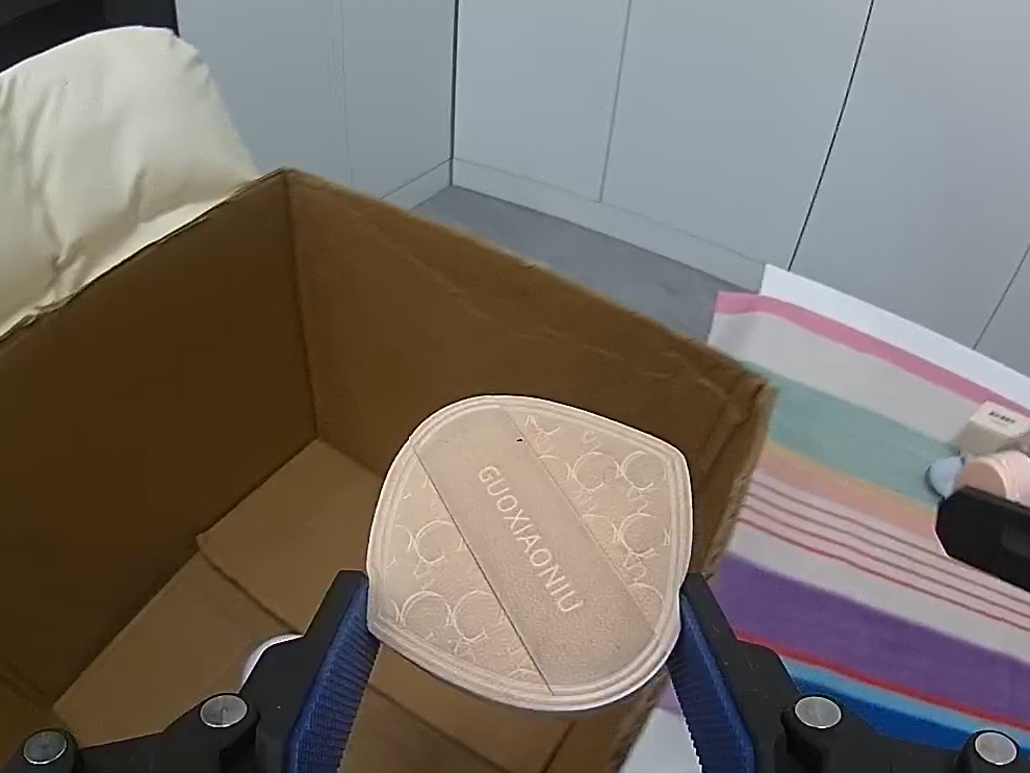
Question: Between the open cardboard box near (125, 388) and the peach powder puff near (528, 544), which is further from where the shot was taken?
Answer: The open cardboard box

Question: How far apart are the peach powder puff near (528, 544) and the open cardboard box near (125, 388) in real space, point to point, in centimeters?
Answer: 26.0 cm

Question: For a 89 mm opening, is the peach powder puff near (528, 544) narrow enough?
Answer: Yes

